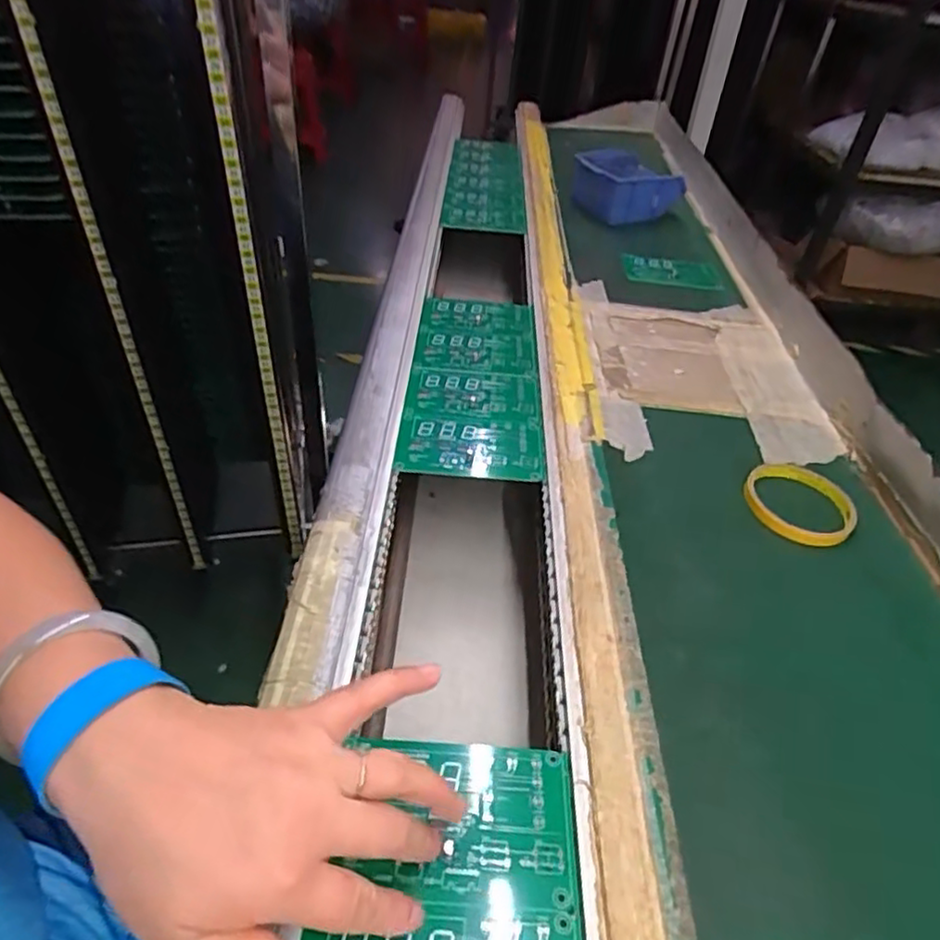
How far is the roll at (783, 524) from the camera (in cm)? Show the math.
Edges: (746, 478), (853, 532)
Physical size ≈ 9.6 cm
Apparent size = √((853 − 746)² + (532 − 478)²) = 120 px
Focal length ≈ 660 px
Distance = focal length × physical size / apparent size = 660 × 9.6 / 120 = 52.8 cm
